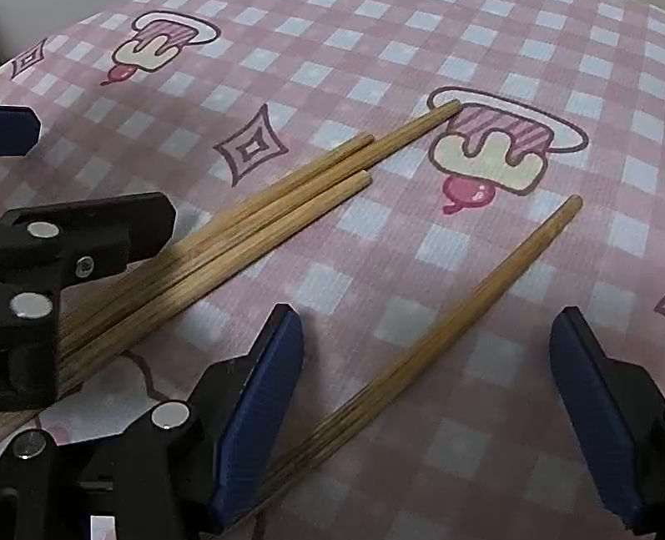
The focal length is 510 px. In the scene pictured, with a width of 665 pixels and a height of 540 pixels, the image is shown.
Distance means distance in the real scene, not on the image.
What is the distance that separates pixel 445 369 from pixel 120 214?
0.285 ft

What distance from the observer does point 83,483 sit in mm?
72

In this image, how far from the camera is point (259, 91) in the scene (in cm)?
17.7

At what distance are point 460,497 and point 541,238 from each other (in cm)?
7.2

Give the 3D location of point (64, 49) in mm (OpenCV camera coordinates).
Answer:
(-136, -99, 213)

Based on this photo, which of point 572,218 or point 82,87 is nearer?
point 572,218

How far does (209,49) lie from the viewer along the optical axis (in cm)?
19.3

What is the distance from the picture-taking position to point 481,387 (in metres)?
0.116

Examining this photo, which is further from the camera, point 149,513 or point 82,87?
point 82,87

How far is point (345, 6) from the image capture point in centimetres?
19.9

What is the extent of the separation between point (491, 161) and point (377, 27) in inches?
3.19

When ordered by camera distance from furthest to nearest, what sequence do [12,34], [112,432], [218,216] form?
[12,34] > [218,216] > [112,432]

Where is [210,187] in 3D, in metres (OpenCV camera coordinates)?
(-0.038, -0.025, 0.157)

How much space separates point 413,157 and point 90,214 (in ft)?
0.310

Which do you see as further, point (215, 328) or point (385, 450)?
point (215, 328)

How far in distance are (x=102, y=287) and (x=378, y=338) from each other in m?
0.082

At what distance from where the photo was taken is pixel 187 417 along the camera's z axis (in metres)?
0.081

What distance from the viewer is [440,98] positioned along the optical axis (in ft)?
0.539

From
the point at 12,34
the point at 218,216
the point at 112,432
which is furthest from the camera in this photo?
the point at 12,34

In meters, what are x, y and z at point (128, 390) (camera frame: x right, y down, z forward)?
(-0.055, 0.033, 0.127)

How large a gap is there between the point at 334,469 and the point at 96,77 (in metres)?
0.182

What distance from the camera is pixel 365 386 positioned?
0.120m

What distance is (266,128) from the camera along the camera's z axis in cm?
16.6
